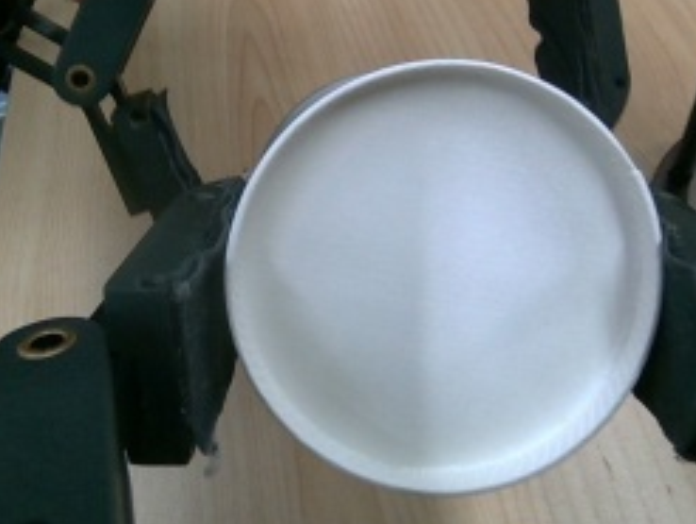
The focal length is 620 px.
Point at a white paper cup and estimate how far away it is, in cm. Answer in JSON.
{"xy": [442, 267], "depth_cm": 8.2}
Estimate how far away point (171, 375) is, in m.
0.071
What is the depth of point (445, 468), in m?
0.082
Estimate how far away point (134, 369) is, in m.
0.071
